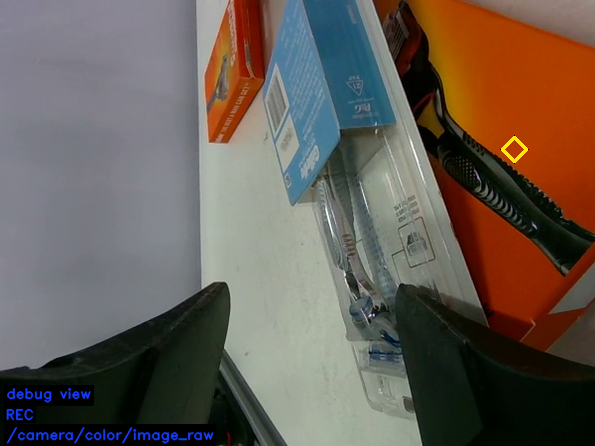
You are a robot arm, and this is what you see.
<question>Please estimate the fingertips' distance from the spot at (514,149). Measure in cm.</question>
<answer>about 8.4cm</answer>
